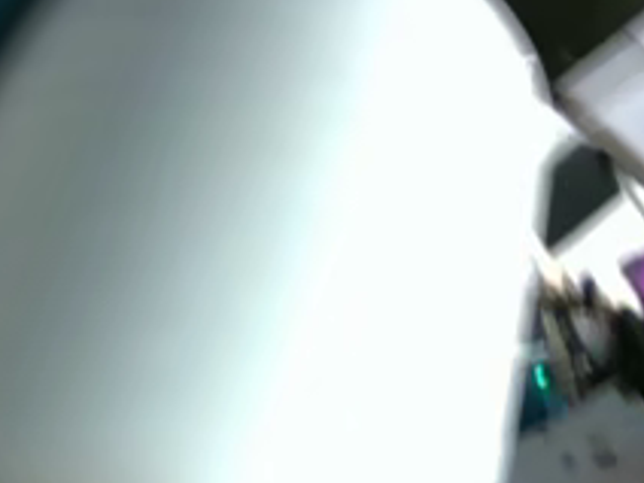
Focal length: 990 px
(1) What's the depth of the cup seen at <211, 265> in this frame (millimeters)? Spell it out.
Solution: Eighty-five millimetres.
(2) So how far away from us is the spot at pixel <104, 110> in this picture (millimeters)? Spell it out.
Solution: Ninety-four millimetres.
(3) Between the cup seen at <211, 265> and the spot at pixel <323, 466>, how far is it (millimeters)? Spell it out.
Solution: Nineteen millimetres.
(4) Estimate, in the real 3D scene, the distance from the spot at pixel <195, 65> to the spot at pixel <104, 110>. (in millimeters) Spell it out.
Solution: Ten millimetres.
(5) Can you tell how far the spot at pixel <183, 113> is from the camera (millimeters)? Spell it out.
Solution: Ninety-three millimetres.
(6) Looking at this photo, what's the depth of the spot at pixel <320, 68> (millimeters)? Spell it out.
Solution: One hundred millimetres.
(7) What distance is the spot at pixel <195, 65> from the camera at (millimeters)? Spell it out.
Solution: Ninety-seven millimetres.
